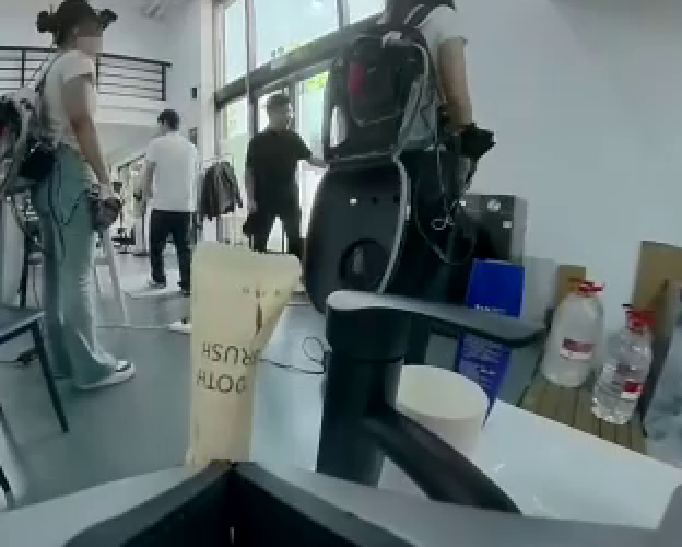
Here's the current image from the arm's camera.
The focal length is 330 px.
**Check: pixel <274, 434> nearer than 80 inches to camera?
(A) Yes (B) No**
A

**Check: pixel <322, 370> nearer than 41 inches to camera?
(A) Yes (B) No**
B

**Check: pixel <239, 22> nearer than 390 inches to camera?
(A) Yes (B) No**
A

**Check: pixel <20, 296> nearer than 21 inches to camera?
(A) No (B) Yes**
A

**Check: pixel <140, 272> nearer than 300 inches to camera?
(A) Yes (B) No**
A

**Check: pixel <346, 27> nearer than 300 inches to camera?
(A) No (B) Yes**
B

